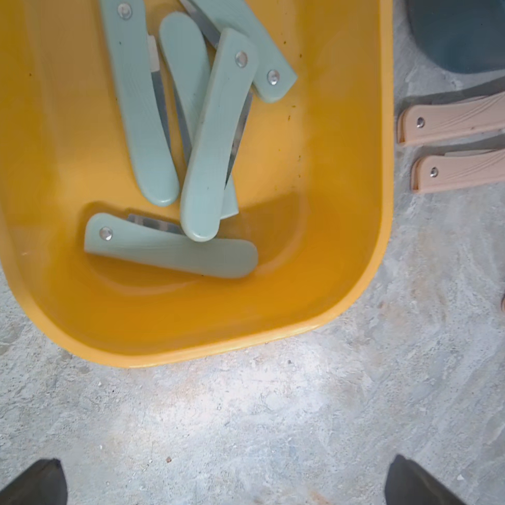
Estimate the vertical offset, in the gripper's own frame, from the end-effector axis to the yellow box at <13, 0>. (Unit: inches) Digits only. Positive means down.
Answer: -5
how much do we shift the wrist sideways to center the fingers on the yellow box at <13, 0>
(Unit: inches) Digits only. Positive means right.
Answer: -4
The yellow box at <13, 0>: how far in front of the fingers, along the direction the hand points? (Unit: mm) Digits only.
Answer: 133
